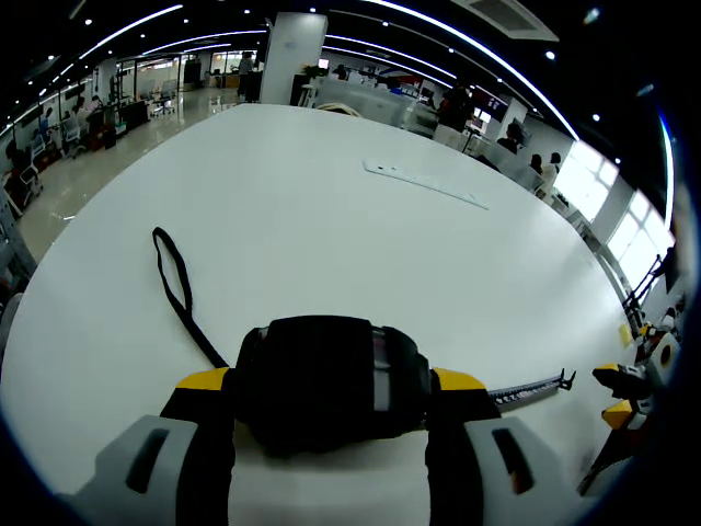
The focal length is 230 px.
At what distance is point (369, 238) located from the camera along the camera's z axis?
246 millimetres

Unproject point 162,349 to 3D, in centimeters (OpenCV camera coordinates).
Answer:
(-12.4, 5.6, 11.7)

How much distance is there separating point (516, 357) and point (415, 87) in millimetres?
6097

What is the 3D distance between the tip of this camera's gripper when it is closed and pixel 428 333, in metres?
0.09

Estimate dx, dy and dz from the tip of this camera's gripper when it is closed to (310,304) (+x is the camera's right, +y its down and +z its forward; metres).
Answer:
(-0.027, -0.031, 0.058)

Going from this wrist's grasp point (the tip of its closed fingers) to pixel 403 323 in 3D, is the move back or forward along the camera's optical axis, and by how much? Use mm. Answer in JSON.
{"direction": "forward", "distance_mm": 65}

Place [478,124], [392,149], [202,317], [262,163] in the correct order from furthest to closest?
[478,124] → [392,149] → [262,163] → [202,317]

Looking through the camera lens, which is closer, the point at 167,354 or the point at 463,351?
the point at 167,354

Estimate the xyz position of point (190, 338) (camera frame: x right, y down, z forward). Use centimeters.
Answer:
(-10.5, 4.8, 13.0)

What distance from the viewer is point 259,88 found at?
347.4 centimetres

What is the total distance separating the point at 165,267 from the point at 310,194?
19.0 centimetres

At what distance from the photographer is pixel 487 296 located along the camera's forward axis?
229 millimetres

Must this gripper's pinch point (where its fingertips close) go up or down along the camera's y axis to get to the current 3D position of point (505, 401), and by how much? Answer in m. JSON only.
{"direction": "down", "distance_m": 0.055}

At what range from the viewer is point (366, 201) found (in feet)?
0.98

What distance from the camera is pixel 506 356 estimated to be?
17.6cm

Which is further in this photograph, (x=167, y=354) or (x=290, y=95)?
(x=290, y=95)

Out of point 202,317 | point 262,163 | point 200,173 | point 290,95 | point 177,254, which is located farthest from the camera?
point 290,95

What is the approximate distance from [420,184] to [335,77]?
5.13m

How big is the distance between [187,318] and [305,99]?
3305 millimetres

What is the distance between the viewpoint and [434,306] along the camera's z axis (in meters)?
0.20

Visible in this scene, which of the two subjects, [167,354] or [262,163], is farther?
[262,163]

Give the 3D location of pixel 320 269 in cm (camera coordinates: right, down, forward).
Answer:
(-1.8, 0.0, 20.0)

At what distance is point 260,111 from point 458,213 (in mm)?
689

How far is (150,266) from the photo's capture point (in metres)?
0.15

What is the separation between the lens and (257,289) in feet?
0.56

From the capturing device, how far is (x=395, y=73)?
3914mm

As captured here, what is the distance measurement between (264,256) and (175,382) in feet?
0.42
